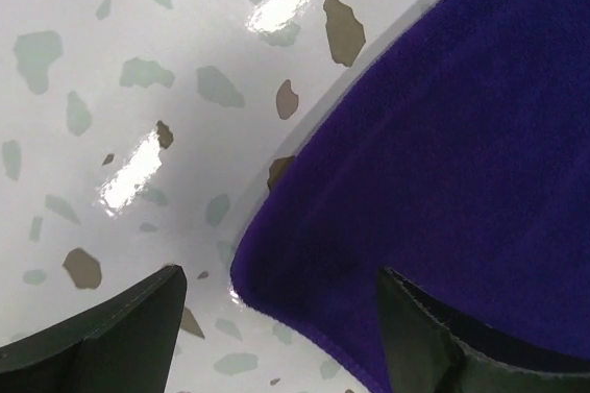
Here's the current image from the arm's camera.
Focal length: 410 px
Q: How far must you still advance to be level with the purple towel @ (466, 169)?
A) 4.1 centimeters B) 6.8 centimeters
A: A
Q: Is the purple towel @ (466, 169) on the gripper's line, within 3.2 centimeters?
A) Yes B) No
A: B
